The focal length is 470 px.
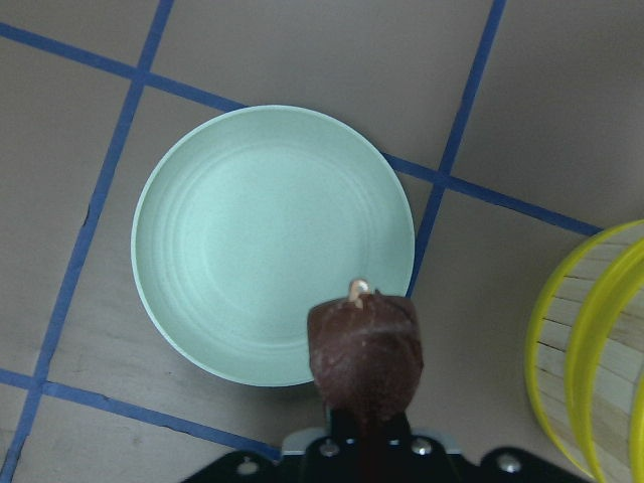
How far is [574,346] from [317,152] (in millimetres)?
225

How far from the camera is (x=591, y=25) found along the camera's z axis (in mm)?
372

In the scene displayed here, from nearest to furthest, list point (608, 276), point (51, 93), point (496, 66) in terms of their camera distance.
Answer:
1. point (608, 276)
2. point (51, 93)
3. point (496, 66)

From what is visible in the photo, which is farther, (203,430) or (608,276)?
(203,430)

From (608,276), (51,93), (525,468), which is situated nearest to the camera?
(525,468)

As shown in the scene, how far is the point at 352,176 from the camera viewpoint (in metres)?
0.352

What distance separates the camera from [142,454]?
349mm

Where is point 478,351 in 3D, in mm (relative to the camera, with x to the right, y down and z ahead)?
(120, 88, 369)

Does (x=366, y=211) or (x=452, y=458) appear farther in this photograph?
(x=366, y=211)

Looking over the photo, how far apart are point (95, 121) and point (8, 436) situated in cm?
24.1

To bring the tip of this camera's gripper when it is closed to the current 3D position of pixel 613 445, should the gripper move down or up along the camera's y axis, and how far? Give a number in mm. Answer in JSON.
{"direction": "down", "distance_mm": 63}

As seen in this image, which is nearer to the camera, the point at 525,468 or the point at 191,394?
the point at 525,468

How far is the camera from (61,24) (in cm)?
34.0

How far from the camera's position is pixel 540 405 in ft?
1.164

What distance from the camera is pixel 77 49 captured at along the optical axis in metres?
0.341

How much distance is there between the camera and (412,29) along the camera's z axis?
0.361 meters

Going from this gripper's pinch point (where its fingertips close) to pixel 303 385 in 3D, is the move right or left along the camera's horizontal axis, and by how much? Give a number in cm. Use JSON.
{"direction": "left", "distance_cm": 3.0}

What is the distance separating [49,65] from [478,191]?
33.6cm

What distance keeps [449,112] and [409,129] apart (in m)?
0.035

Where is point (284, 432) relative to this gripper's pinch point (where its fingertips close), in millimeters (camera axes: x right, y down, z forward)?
(-44, 88, 196)

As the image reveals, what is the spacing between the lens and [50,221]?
34.2 centimetres

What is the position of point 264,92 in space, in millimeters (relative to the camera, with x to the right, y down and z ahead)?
(-47, -113, 352)

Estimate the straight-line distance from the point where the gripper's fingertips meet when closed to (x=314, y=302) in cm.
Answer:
19.5

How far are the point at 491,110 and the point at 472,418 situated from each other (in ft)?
0.800

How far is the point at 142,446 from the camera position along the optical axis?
1.144 feet

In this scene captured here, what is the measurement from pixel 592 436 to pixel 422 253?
0.163 m

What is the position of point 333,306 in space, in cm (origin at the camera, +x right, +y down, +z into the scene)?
(0.2, 2.1, 14.6)
